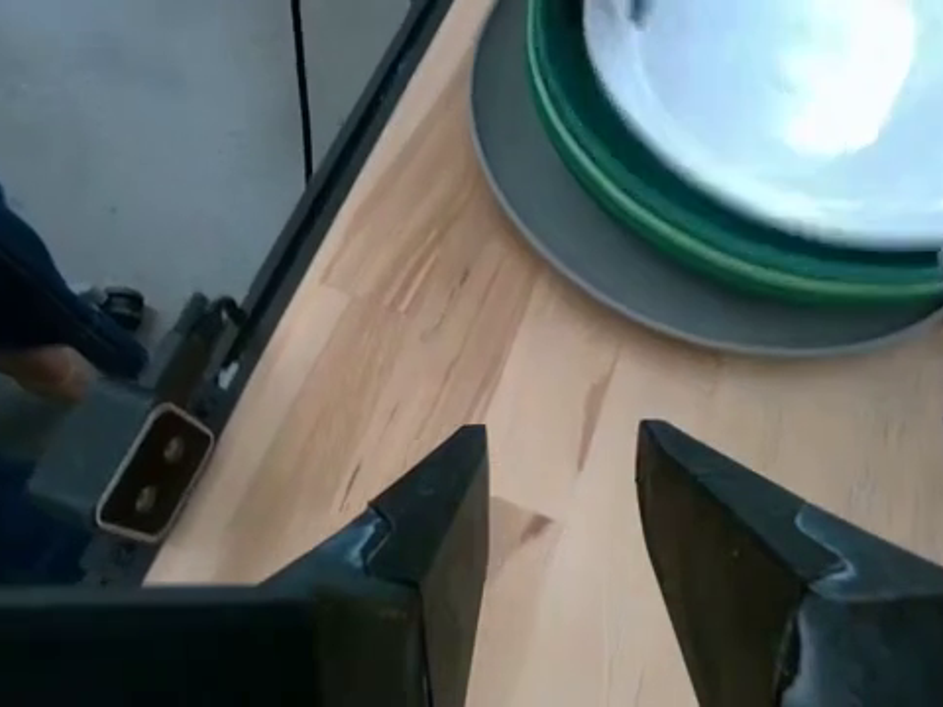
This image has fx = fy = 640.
Want the small white plate at (896, 124) farther from the image centre? Push it from which side, left or right? Answer: left
If you were aiming the camera, would you swing it left or right to put the small white plate at (896, 124) dead centre? Answer: right
